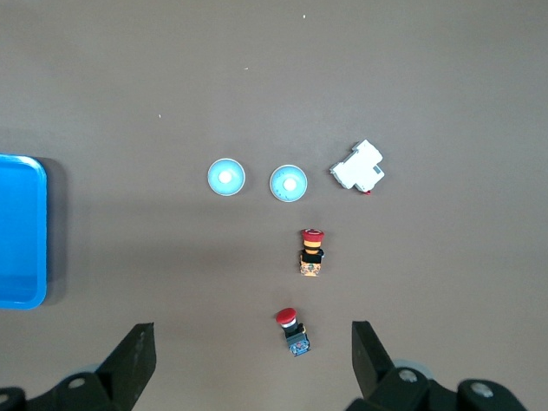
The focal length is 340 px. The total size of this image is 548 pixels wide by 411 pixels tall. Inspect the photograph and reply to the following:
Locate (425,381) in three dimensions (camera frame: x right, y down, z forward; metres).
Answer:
(0.046, 0.054, 0.101)

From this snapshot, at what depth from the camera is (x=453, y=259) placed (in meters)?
0.604

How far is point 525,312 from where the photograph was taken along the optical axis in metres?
0.617

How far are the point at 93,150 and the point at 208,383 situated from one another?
47.2 centimetres

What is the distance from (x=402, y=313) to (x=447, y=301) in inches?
3.39

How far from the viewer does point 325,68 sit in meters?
0.564

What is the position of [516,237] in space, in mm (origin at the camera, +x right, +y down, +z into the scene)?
(439, 57, 600)

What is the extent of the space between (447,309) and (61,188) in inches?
28.68

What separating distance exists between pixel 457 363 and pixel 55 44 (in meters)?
0.912

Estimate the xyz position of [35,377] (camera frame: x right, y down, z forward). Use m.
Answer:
(-0.444, 0.321, 0.621)

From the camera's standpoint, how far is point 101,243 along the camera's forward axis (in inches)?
23.37

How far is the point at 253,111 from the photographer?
572mm

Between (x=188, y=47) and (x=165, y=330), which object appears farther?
(x=165, y=330)

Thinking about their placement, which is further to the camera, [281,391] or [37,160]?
[281,391]

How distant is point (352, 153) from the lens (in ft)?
1.866

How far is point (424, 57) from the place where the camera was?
56.3cm

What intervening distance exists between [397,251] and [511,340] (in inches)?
11.09

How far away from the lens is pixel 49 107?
0.566 metres

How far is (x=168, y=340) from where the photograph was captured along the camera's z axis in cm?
61.6

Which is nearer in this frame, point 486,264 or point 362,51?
point 362,51

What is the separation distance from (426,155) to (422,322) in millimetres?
306
